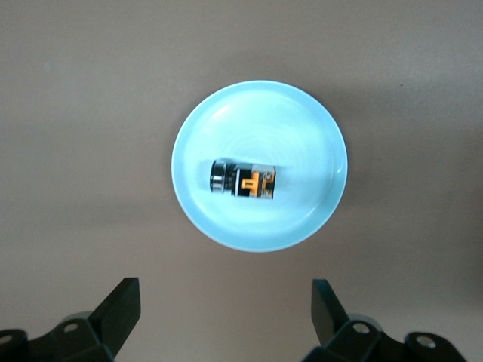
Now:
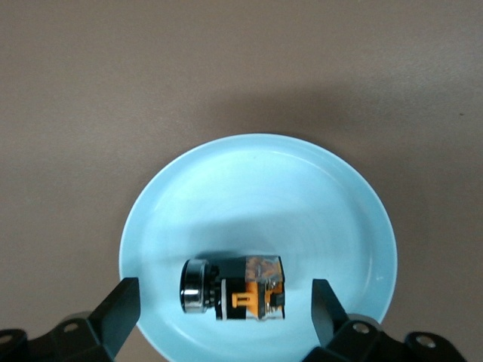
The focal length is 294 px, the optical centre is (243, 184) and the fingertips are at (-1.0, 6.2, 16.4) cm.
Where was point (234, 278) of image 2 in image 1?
[244, 170]
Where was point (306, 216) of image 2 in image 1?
[292, 138]
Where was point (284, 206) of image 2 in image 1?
[279, 131]
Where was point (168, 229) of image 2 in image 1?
[203, 143]
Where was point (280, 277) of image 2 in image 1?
[273, 172]
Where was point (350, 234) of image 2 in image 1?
[320, 152]
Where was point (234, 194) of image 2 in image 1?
[247, 121]
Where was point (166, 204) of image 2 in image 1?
[204, 125]
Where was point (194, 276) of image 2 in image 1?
[219, 169]
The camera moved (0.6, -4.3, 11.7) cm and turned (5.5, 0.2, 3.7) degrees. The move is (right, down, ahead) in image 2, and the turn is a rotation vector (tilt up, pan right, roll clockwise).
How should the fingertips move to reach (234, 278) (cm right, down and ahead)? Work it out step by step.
In image 1: (244, 170)
Lens distortion: small
Without the rotation = (244, 170) rotated by (-5.5, -0.2, -3.7) degrees = (243, 198)
Shift in y = 198 - 278 = -80 px
Pixels from centre = 198 - 184 = 14 px
Depth = (focal length × move down - pixels from centre × move ahead) / shift = (294 × (-4.3) - 14 × 11.7) / (-80) = (-1264.2 - 163.8) / (-80) = -1428 / (-80) = 17.9 cm
Right of the camera = (x - centre x) × depth / focal length = (234 - 243) × 17.9 / 294 = -0.5 cm
Down from the camera = (y - centre y) × depth / focal length = (278 - 184) × 17.9 / 294 = 5.7 cm
Offset = (right, down, depth) - fingertips = (-0.5, 5.7, 17.9) - (-1.0, 6.2, 16.4) = (0.5, -0.5, 1.5) cm
If I closed now, would that point be between the fingertips? maybe
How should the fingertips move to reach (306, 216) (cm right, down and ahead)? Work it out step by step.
In image 1: (292, 138)
Lens distortion: small
Without the rotation = (292, 138) rotated by (-5.5, -0.2, -3.7) degrees = (288, 164)
Shift in y = 164 - 216 = -52 px
Pixels from centre = 164 - 184 = -20 px
Depth = (focal length × move down - pixels from centre × move ahead) / shift = (294 × (-4.3) - (-20) × 11.7) / (-52) = (-1264.2 - (-234)) / (-52) = -1030.2 / (-52) = 19.8 cm
Right of the camera = (x - centre x) × depth / focal length = (306 - 243) × 19.8 / 294 = 4.2 cm
Down from the camera = (y - centre y) × depth / focal length = (216 - 184) × 19.8 / 294 = 2.2 cm
Offset = (right, down, depth) - fingertips = (4.2, 2.2, 19.8) - (-1.0, 6.2, 16.4) = (5.2, -4.0, 3.4) cm
If I closed now, would that point be between the fingertips? no
